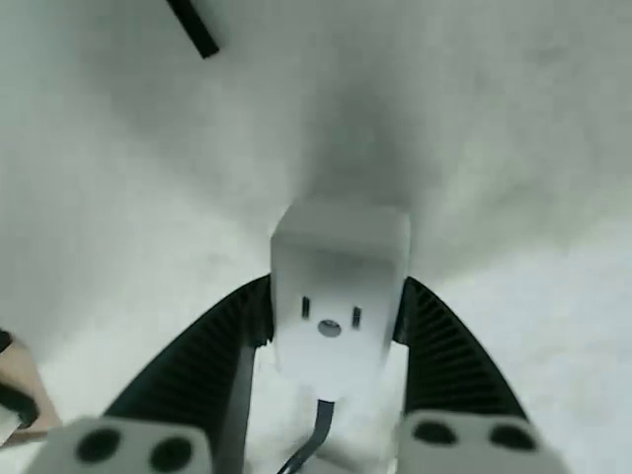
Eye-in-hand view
So how far away from us is point [75, 37] in this picture?
11.8 cm
the depth at point [269, 88]?
11.5 cm
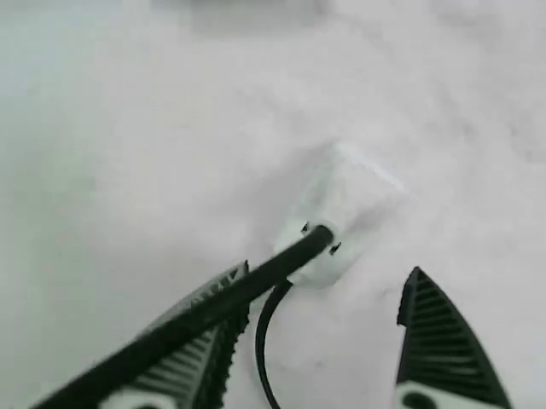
So how far away from us is point [447, 325] in this picture?
9.8 cm
the depth at point [426, 185]?
14.5 cm
